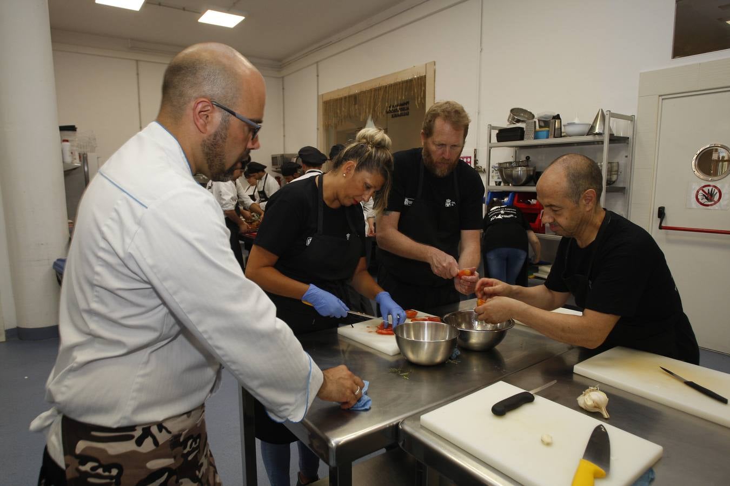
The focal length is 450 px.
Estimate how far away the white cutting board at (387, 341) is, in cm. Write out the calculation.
Endpoints: (344, 337), (438, 317)
Physical size: about 37.6 cm
Size in pixels = sqrt((438 - 344)^2 + (337 - 317)^2) = 96 px
Distance from the camera = focal length * physical size / size in pixels = 450 * 37.6 / 96 = 176.2 cm
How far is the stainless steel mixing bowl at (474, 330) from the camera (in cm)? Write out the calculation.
Endpoints: (442, 318), (506, 335)
Physical size: about 23.9 cm
Size in pixels = sqrt((506 - 442)^2 + (335 - 318)^2) = 66 px
Distance from the camera = focal length * physical size / size in pixels = 450 * 23.9 / 66 = 163.0 cm
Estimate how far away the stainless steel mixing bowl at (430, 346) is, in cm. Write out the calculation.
Endpoints: (394, 335), (458, 335)
Physical size: about 21.0 cm
Size in pixels = 458 - 394 = 64 px
Distance from the camera = focal length * physical size / size in pixels = 450 * 21.0 / 64 = 147.7 cm
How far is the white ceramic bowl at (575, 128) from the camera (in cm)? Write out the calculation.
Endpoints: (563, 128), (590, 127)
Physical size: about 24.3 cm
Size in pixels = sqrt((590 - 563)^2 + (128 - 127)^2) = 27 px
Distance from the camera = focal length * physical size / size in pixels = 450 * 24.3 / 27 = 405.0 cm
